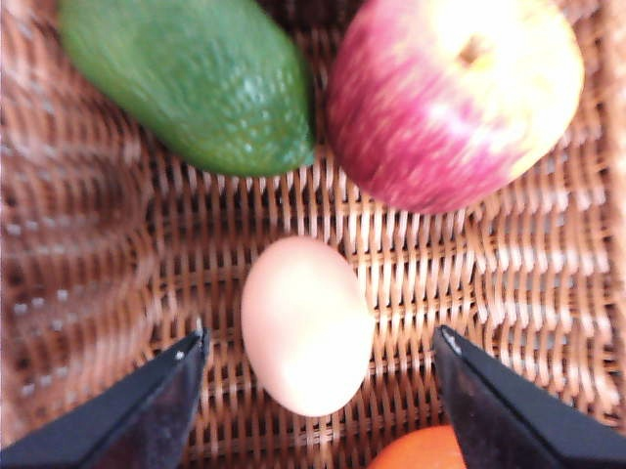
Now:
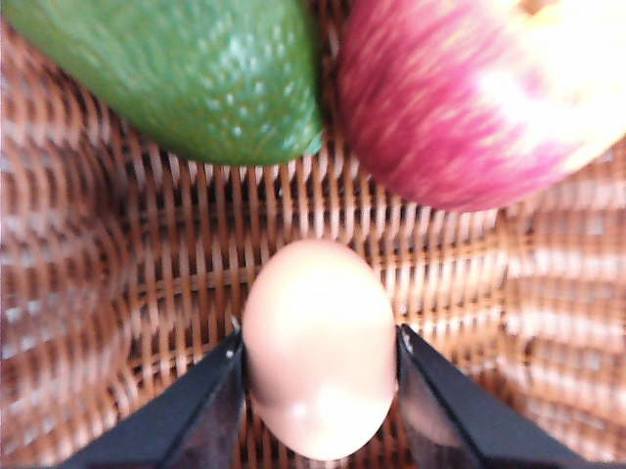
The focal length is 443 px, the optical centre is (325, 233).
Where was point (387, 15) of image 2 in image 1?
[360, 63]
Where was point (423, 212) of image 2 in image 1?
[401, 216]
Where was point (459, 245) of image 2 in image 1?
[433, 245]
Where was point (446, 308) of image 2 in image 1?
[424, 300]
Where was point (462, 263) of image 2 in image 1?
[436, 261]
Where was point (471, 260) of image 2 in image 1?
[444, 258]
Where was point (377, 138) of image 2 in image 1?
[356, 154]
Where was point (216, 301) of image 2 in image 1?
[226, 292]
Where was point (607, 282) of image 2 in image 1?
[556, 274]
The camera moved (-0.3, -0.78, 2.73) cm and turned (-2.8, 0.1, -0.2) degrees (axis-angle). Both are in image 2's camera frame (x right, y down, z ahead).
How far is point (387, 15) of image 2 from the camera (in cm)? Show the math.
Same point in image 1: (360, 63)
Lens distortion: small
Corrected for the turn = (360, 63) rotated by (2.8, -0.1, 0.2) degrees = (361, 38)
Parallax in x = 361 - 387 = -26 px
Pixels from centre = 361 - 325 = 36 px
Depth = (focal length * move right - pixels from centre * move ahead) / parallax = (443 * (-0.3) - 36 * 2.73) / (-26) = (-132.9 - 98.28) / (-26) = -231.18 / (-26) = 8.9 cm
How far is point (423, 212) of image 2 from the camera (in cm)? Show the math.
Same point in image 1: (401, 216)
Lens distortion: small
Corrected for the turn = (401, 216) rotated by (2.8, -0.1, 0.2) degrees = (401, 195)
Parallax in x = 401 - 423 = -22 px
Pixels from centre = 401 - 325 = 76 px
Depth = (focal length * move right - pixels from centre * move ahead) / parallax = (443 * (-0.3) - 76 * 2.73) / (-22) = (-132.9 - 207.48) / (-22) = -340.38 / (-22) = 15.5 cm
